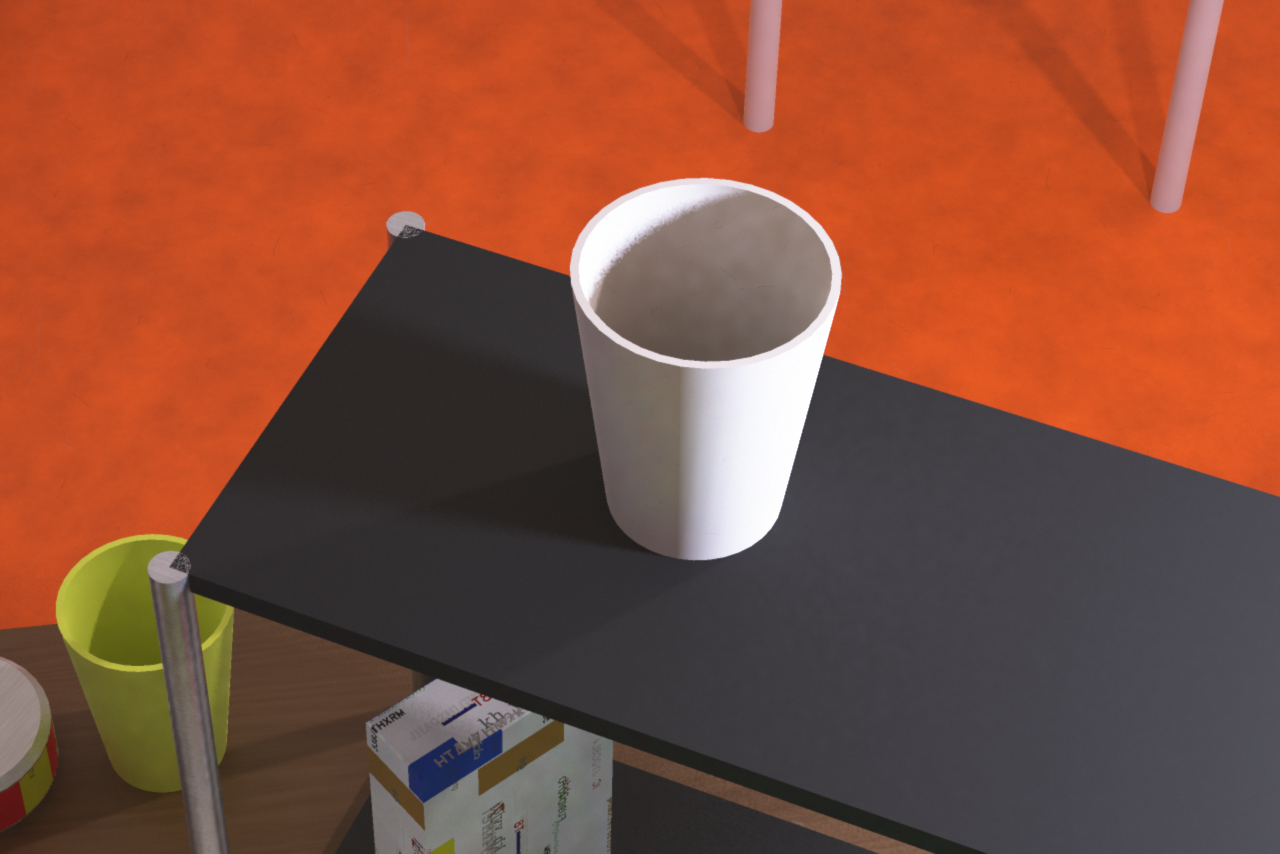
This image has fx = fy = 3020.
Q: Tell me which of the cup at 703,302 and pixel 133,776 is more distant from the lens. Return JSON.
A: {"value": "pixel 133,776"}
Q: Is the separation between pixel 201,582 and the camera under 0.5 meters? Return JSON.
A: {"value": false}
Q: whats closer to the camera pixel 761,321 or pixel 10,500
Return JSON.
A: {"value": "pixel 761,321"}
